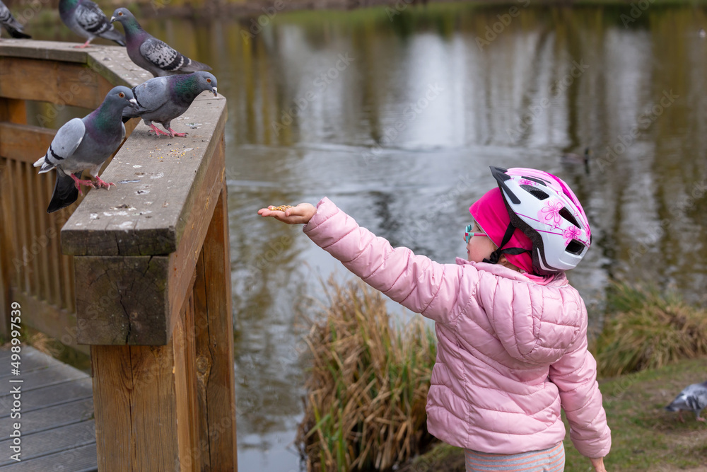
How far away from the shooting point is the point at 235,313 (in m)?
6.02

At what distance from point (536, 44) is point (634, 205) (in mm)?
15562

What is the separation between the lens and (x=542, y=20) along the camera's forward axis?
3005 centimetres

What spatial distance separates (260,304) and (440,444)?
8.66 ft

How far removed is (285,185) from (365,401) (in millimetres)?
5292

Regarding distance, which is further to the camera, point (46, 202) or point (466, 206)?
point (466, 206)

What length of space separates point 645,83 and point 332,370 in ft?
42.9

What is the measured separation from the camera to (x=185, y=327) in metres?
1.80

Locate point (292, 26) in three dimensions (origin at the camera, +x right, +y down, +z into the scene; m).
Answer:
(-2.86, -9.77, 32.44)

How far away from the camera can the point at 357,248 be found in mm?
1765

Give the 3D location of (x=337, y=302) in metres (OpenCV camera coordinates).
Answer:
(-0.10, 0.41, 4.34)

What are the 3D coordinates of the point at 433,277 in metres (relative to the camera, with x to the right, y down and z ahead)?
(0.21, 0.11, 1.80)

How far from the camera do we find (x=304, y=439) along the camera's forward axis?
4.21 metres

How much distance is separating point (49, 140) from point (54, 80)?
1.00 feet

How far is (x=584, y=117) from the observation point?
12.4m

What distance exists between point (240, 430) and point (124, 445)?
342cm

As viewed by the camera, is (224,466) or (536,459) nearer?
(536,459)

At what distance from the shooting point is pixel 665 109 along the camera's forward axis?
41.1 feet

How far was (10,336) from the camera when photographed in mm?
3258

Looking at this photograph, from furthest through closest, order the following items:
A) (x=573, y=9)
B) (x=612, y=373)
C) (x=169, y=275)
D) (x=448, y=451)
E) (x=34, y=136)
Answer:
(x=573, y=9) > (x=612, y=373) > (x=448, y=451) > (x=34, y=136) > (x=169, y=275)

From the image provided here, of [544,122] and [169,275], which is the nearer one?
[169,275]

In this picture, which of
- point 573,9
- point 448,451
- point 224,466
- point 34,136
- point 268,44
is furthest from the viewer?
point 573,9

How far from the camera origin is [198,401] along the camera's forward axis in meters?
2.16
